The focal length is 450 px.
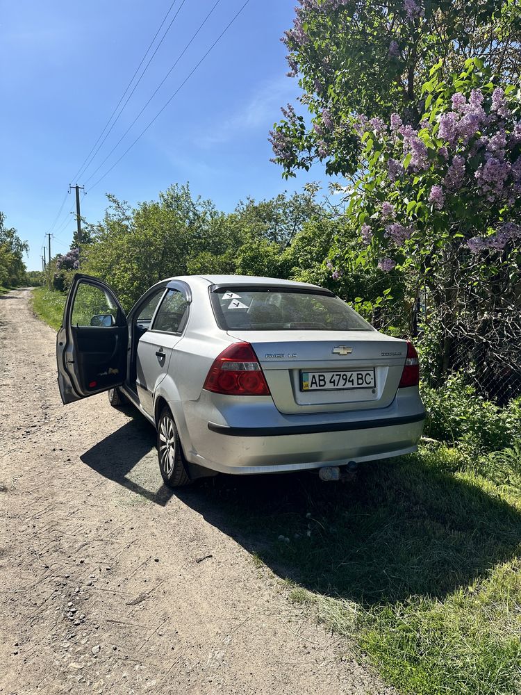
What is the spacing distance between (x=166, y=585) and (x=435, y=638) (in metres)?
1.41

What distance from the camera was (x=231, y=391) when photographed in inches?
110

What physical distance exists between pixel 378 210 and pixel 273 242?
759cm

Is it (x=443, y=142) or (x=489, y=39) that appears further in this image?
(x=489, y=39)

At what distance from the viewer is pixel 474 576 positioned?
2475 millimetres

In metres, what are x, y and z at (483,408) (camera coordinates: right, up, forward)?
(2.26, -0.62, 4.54)

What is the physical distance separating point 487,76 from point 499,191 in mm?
1189

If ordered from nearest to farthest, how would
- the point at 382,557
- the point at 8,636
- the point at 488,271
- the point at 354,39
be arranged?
1. the point at 8,636
2. the point at 382,557
3. the point at 488,271
4. the point at 354,39

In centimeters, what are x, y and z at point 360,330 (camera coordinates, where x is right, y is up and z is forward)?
(79, 13, 353)

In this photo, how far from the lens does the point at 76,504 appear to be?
11.2 ft

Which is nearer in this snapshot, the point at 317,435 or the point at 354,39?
the point at 317,435

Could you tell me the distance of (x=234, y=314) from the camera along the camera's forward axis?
3.30 metres

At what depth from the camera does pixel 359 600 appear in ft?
7.66

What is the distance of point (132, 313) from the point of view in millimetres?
5125

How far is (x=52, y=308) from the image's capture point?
24.2m

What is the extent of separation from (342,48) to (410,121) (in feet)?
4.38

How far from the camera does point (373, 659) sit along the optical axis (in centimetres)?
196

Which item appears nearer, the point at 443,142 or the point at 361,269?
the point at 443,142

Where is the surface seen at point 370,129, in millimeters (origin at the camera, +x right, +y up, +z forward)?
(1391, 2751, 5645)

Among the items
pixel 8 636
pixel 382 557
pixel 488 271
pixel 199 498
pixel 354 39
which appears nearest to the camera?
pixel 8 636

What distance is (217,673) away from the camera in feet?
6.38

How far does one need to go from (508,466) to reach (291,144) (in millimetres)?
6371

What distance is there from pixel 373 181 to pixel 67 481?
419 cm
